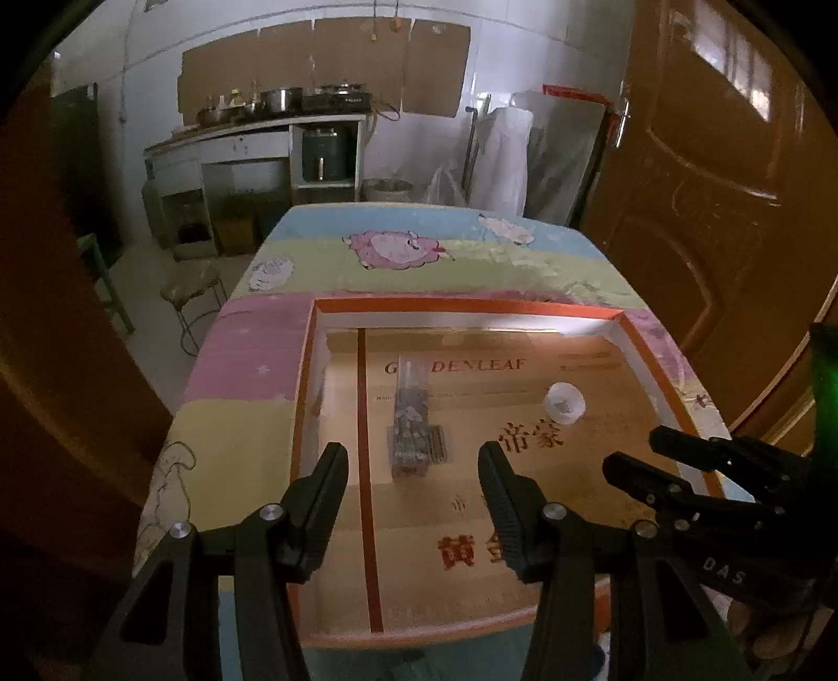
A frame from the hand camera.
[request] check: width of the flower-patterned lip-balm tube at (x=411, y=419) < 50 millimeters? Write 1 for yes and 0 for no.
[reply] 1
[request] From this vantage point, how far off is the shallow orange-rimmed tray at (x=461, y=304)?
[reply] 259 millimeters.
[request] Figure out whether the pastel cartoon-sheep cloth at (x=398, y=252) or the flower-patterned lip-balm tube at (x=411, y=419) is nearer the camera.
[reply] The flower-patterned lip-balm tube.
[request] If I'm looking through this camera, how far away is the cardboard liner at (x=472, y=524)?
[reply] 166 millimeters.
